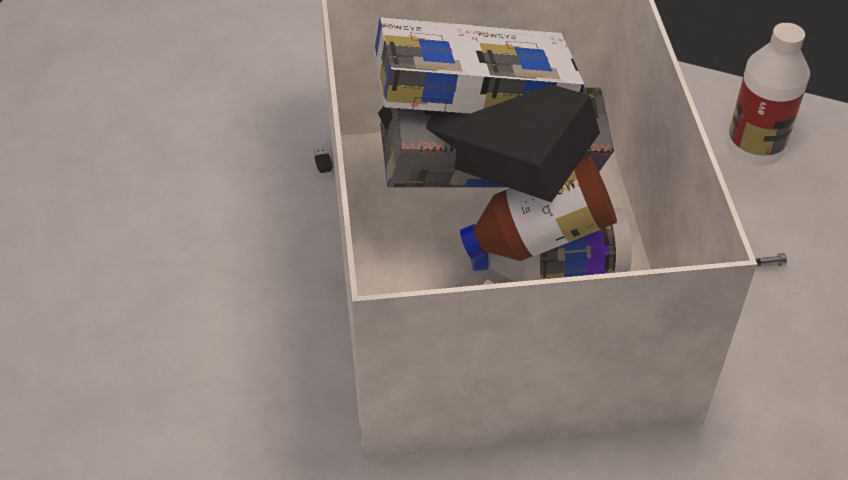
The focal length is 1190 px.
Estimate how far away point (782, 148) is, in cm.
124.9
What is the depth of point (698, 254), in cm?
100.8
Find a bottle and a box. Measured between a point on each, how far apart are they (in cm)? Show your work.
Bottle: pixel (769, 98), depth: about 118.9 cm
Box: pixel (467, 64), depth: about 103.5 cm
Offset in the image plane: about 30.6 cm
Depth offset = 118.9 - 103.5 = 15.4 cm
Distance = sqrt(offset in the image plane^2 + depth offset^2) = sqrt(30.6^2 + 15.4^2) = 34.3 cm
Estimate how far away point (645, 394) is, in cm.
100.2
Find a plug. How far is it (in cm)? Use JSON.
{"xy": [322, 160], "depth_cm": 125.1}
